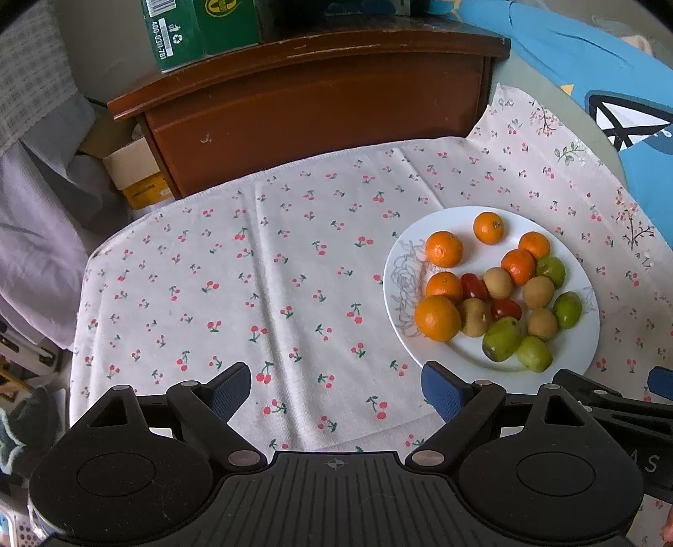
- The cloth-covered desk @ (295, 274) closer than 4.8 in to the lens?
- No.
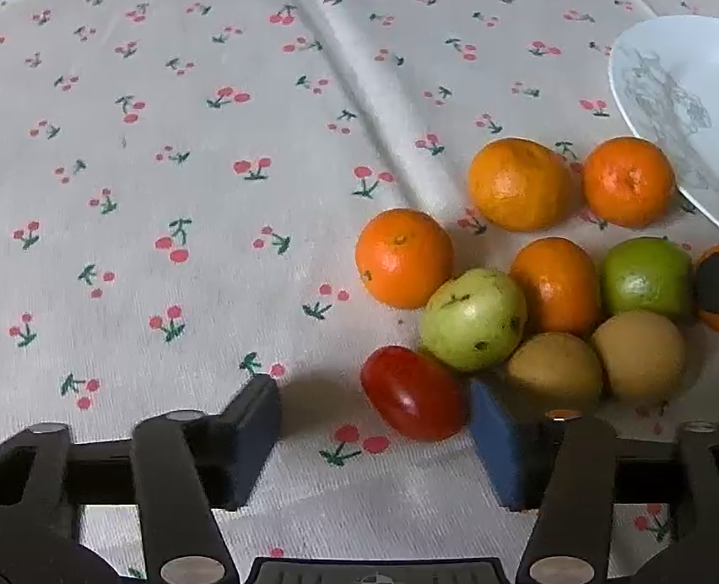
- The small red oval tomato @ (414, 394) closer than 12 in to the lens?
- Yes.
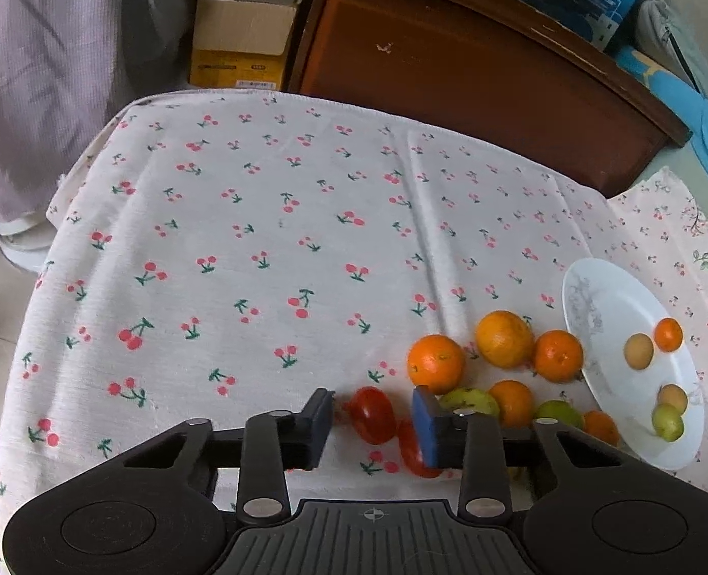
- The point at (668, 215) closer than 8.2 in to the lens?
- No.
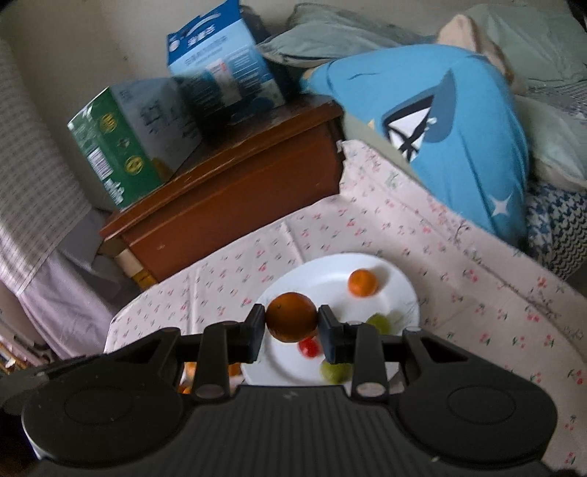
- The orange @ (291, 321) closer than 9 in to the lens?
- Yes.
